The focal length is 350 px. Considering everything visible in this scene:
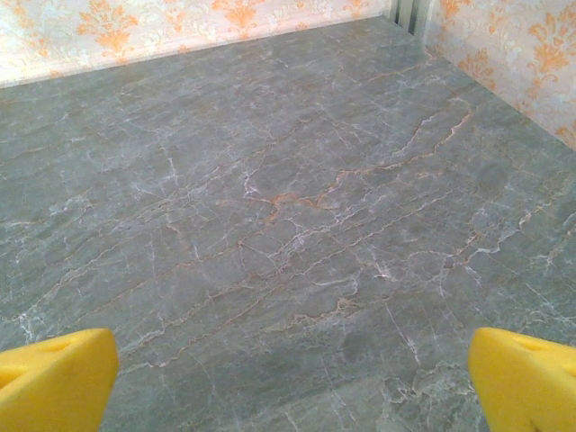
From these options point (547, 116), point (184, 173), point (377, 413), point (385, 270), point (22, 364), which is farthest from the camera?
point (547, 116)

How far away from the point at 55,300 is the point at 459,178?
0.252m

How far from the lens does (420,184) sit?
0.752 ft

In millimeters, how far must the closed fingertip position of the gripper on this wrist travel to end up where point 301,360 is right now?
74

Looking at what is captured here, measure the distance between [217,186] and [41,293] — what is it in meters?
0.118

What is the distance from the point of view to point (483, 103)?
0.944 ft

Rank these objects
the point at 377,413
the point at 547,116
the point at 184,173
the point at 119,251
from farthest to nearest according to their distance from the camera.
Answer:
the point at 547,116 → the point at 184,173 → the point at 119,251 → the point at 377,413

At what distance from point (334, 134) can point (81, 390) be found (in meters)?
0.232

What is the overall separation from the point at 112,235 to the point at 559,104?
1.187 feet

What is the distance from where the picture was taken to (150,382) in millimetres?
157

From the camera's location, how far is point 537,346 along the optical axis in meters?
0.078

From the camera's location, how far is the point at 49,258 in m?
0.209

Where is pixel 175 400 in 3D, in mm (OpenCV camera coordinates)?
(-51, 81, 151)

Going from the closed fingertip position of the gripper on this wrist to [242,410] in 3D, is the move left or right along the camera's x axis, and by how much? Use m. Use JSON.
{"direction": "left", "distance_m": 0.021}

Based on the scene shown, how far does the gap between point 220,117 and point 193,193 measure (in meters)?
0.091

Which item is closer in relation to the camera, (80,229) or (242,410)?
(242,410)

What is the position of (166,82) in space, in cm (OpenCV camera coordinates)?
(-12.6, -13.1, 35.0)

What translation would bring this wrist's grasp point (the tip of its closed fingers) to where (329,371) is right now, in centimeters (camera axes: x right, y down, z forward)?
(1.7, 3.5, 6.2)

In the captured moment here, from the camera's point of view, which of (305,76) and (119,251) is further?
(305,76)

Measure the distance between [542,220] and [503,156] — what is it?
0.059m

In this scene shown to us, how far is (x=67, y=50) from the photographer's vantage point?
0.373m

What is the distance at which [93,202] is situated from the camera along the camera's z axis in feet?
0.782

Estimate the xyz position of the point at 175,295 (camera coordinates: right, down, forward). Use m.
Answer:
(-0.062, 0.044, 0.186)

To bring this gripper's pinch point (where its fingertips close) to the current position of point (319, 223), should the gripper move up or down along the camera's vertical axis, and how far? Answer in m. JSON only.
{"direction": "up", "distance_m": 0.029}

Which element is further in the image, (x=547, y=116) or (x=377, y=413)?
(x=547, y=116)

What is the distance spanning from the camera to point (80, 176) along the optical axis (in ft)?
0.847

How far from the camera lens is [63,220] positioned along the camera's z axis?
9.01 inches
